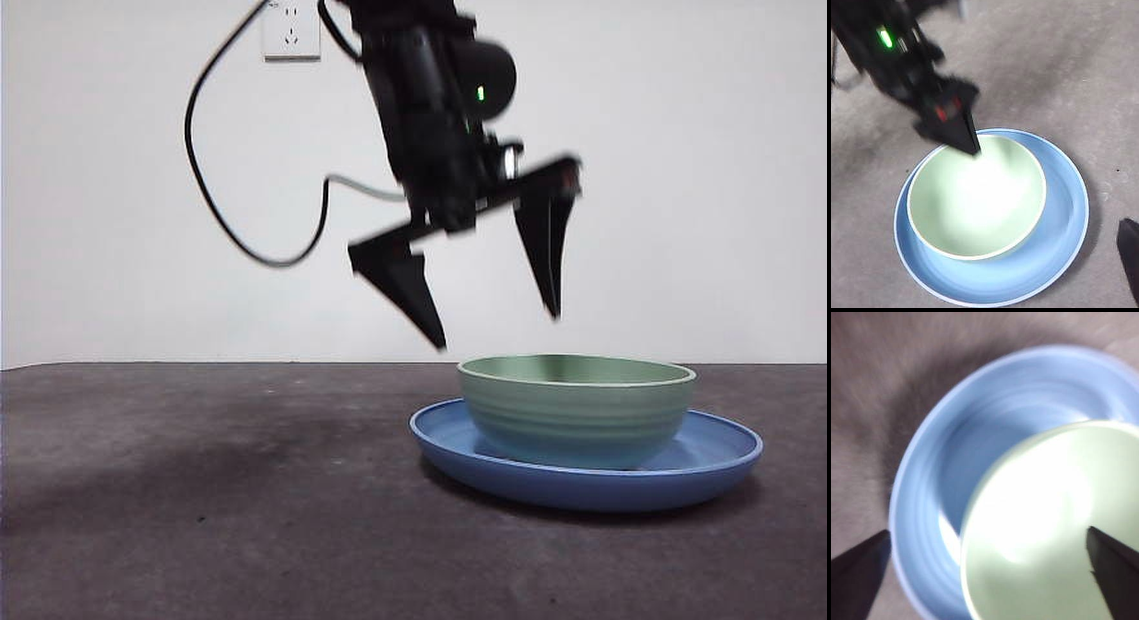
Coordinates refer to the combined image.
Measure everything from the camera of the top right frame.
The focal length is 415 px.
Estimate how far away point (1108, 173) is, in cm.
44.7
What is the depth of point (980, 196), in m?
0.448
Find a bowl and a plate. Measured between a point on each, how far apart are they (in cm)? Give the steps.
Bowl: at (976, 196), depth ≈ 44.9 cm
Plate: at (1060, 227), depth ≈ 42.1 cm
Offset across the image ≈ 8.8 cm
Depth offset = 44.9 - 42.1 = 2.8 cm
Distance = √(offset across the image² + depth offset²) = √(8.8² + 2.8²) = 9.2 cm
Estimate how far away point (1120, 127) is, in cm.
47.9
